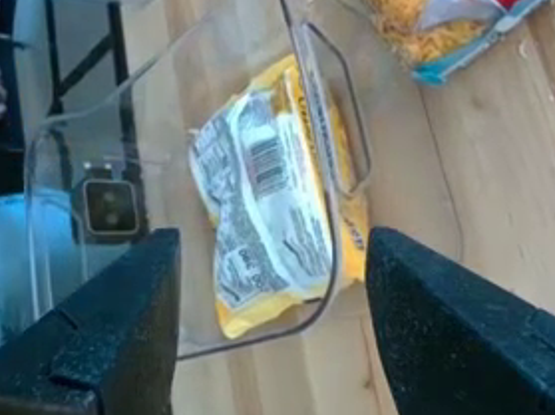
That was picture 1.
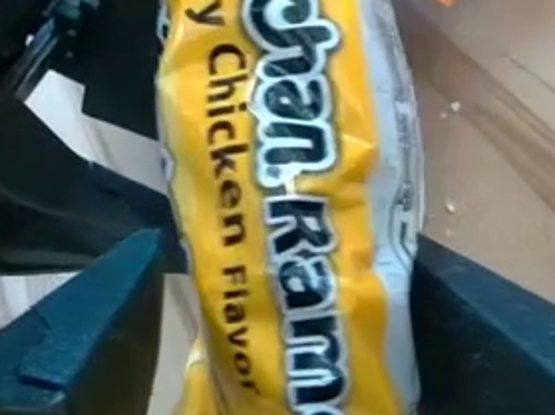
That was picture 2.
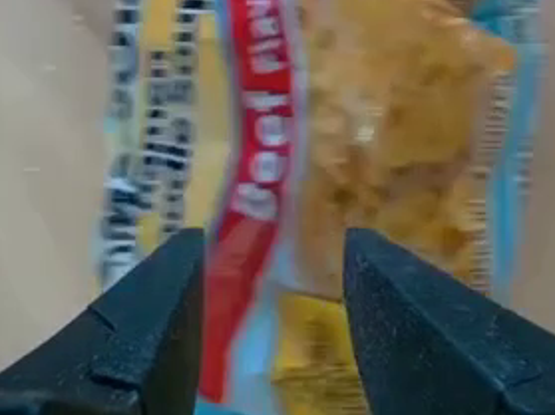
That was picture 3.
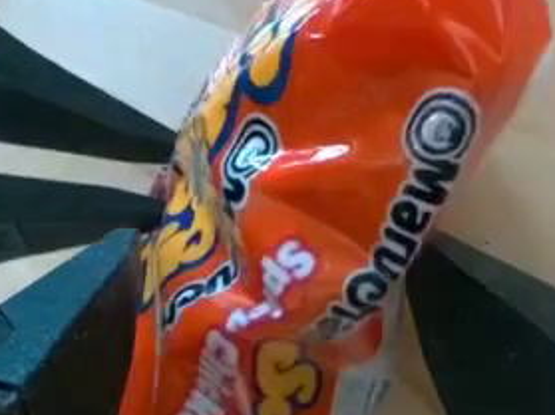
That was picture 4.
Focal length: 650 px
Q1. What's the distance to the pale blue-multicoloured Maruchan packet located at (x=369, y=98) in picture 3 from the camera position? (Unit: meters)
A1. 0.116

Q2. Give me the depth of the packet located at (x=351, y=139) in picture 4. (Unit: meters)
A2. 0.090

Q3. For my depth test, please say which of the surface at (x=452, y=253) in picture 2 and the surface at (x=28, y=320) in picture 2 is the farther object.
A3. surface at (x=452, y=253) in picture 2

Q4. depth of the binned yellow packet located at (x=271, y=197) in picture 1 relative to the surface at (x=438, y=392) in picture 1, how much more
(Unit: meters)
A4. 0.260

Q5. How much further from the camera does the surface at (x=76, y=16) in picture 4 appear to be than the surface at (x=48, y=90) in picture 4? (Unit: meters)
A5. 0.126

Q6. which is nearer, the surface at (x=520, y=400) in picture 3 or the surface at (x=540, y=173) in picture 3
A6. surface at (x=520, y=400) in picture 3

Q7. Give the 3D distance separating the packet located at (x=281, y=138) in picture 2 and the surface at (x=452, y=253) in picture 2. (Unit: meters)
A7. 0.033

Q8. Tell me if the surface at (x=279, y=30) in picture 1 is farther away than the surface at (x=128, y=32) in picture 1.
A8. no

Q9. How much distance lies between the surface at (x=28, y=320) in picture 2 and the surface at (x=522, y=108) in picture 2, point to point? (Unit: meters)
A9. 0.121

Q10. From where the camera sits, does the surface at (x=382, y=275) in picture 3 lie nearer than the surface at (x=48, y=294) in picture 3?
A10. yes

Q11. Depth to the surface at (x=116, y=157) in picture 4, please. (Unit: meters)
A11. 0.182

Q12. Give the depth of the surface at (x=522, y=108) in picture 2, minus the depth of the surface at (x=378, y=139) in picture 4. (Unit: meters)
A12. 0.064

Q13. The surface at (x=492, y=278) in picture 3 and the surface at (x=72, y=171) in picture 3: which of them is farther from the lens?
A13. surface at (x=72, y=171) in picture 3

